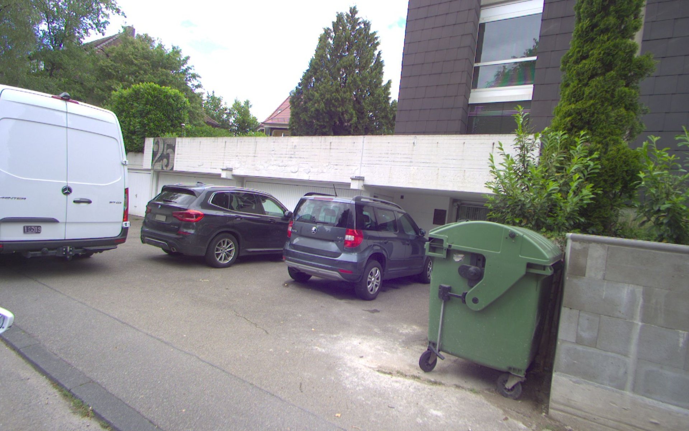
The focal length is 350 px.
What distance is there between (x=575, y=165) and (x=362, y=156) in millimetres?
6282

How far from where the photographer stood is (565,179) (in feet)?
14.6

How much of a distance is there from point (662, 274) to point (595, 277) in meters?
0.39

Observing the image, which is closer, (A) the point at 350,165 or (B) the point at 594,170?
(B) the point at 594,170

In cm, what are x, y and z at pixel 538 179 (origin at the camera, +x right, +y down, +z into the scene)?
(230, -53, 422)

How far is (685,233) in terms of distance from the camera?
3.71 metres

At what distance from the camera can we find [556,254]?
3.18 meters

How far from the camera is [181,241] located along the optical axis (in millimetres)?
6610

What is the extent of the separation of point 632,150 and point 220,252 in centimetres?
680

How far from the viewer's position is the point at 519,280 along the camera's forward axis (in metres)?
2.85

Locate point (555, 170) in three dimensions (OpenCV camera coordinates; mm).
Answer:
(2555, -645, 4313)

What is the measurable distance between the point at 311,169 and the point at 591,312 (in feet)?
29.4

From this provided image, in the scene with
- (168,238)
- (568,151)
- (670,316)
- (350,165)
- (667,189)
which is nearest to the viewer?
(670,316)

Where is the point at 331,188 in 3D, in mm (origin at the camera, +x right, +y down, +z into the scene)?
(-470, -1117, 11196)

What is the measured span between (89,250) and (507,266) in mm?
5936

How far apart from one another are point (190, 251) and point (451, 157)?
621 cm

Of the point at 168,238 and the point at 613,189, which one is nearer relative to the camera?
the point at 613,189

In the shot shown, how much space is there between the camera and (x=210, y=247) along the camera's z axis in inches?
275

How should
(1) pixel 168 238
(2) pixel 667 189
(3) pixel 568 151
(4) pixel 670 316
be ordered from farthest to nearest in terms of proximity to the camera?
(1) pixel 168 238 > (3) pixel 568 151 > (2) pixel 667 189 > (4) pixel 670 316

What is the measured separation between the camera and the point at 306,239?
239 inches

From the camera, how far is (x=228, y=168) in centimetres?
1276

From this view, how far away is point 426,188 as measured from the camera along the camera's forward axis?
29.4ft

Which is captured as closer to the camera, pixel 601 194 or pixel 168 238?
pixel 601 194
